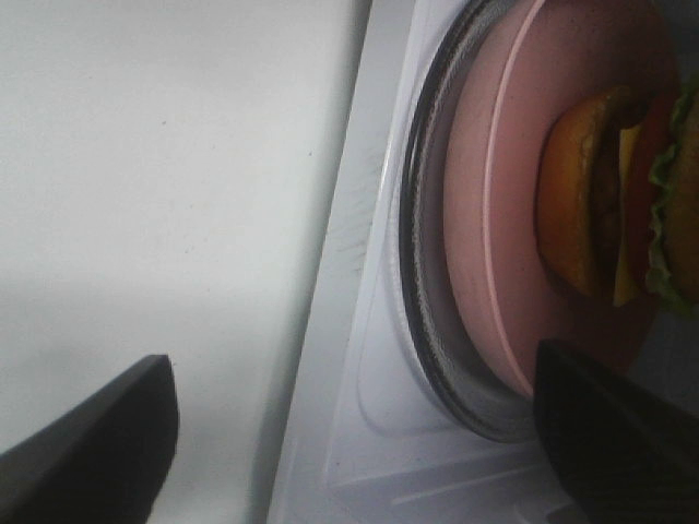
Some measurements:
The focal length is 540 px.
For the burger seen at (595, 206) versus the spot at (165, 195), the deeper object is the burger seen at (595, 206).
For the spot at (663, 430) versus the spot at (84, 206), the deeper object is the spot at (84, 206).
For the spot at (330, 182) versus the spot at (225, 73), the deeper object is the spot at (330, 182).
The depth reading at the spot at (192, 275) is 0.222 m.
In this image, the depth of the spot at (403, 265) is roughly 0.219 m.
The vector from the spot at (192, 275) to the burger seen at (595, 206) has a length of 0.177 m.
